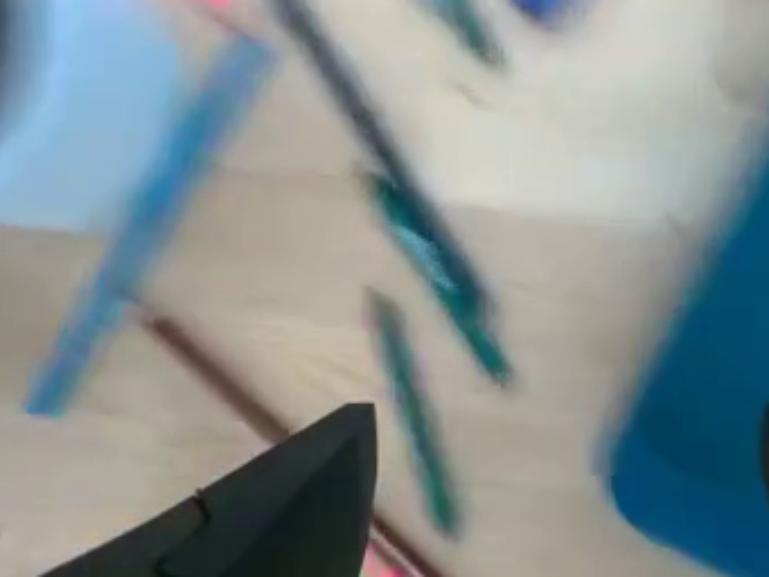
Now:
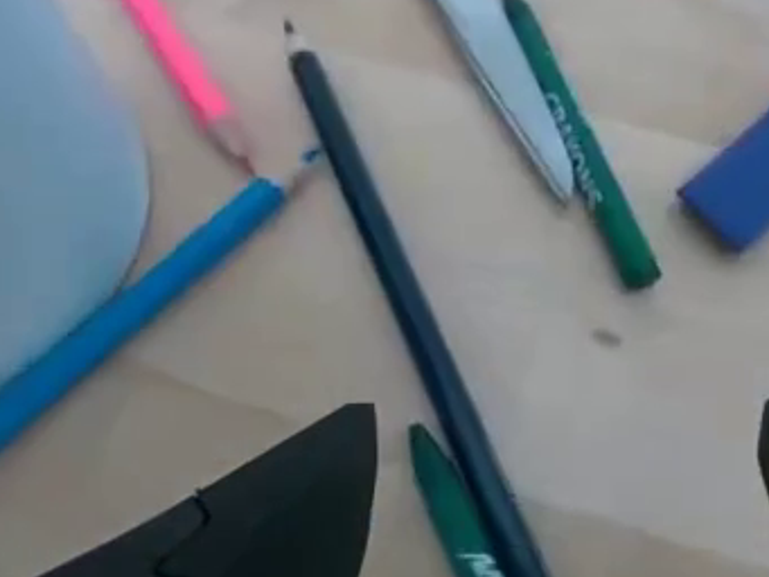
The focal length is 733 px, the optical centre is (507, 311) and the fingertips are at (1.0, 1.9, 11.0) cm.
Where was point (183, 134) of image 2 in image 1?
[192, 12]
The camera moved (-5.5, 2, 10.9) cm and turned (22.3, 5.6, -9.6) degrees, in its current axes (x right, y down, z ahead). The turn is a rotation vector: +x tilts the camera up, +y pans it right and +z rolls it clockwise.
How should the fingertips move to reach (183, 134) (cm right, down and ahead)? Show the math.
In image 1: (192, 12)
Lens distortion: small
With the camera's turn undone = (192, 12) rotated by (-22.3, -5.6, 9.6) degrees = (165, 255)
Disparity in y = 255 - 134 = 121 px
Pixels from centre = 255 - 311 = -56 px
Depth = (focal length * move down - pixels from centre * move ahead) / disparity = (733 * 2 - (-56) * 10.9) / 121 = (1466 - (-610.4)) / 121 = 2076.4 / 121 = 17.2 cm
Right of the camera = (x - centre x) * depth / focal length = (183 - 507) * 17.2 / 733 = -7.6 cm
Down from the camera = (y - centre y) * depth / focal length = (134 - 311) * 17.2 / 733 = -4.2 cm
Offset = (right, down, depth) - fingertips = (-7.6, -4.2, 17.2) - (1.0, 1.9, 11.0) = (-8.6, -6.1, 6.2) cm
Would closing now pinch that exact spot? no
